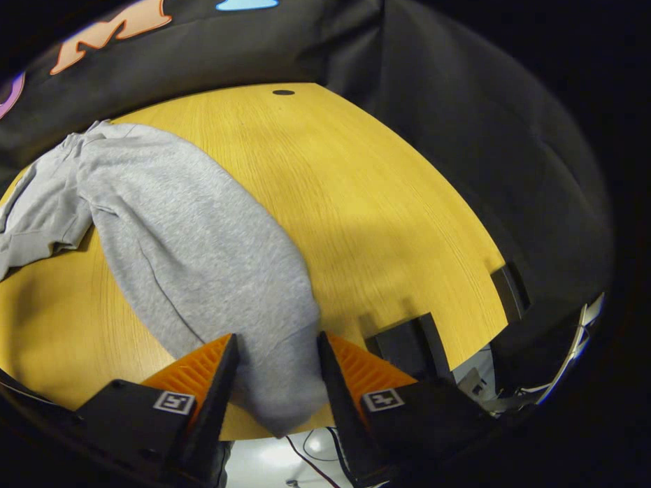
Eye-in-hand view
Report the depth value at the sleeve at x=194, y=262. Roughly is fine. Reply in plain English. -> Looks like 156 mm.
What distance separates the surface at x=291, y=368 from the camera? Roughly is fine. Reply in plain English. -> Maybe 124 mm.
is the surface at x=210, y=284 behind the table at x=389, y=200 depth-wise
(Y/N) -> N.
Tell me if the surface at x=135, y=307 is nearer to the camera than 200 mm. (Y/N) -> Y.
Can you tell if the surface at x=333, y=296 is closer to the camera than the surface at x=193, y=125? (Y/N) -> Y.
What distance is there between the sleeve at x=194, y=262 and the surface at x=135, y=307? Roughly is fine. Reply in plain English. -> Around 67 mm.
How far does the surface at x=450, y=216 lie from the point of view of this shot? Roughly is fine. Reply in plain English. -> Its depth is about 259 mm.
